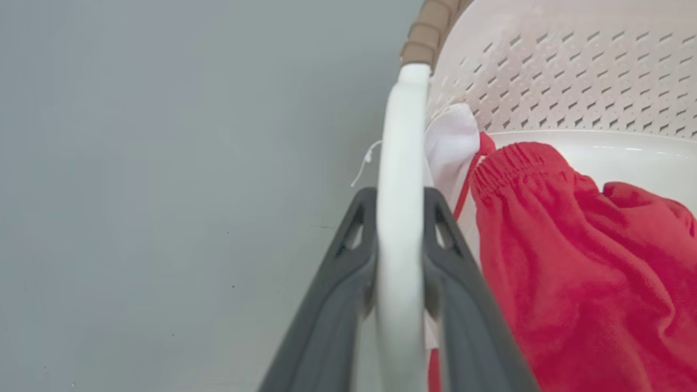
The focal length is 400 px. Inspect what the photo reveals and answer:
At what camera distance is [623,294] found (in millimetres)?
126

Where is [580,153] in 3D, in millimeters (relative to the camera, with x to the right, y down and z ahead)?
(134, -25, 217)

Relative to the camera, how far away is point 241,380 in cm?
22.8

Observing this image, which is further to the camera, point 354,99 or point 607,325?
point 354,99

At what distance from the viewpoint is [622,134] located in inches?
8.45

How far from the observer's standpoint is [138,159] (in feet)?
0.824

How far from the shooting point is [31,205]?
24.7 centimetres

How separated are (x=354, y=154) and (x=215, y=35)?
0.123m

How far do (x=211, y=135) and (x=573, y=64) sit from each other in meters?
0.209

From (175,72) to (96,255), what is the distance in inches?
4.75

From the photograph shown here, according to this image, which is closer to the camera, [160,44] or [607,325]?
[607,325]

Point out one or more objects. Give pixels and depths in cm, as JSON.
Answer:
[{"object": "red garment", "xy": [596, 304], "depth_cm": 12.7}]

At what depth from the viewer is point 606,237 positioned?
130 millimetres

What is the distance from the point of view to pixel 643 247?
0.429 ft

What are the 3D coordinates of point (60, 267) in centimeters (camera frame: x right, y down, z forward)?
(-16.4, 4.1, 24.0)

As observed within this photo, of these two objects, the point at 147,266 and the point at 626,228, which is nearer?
the point at 626,228

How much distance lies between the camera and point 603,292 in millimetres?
127

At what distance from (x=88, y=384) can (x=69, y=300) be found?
47 mm
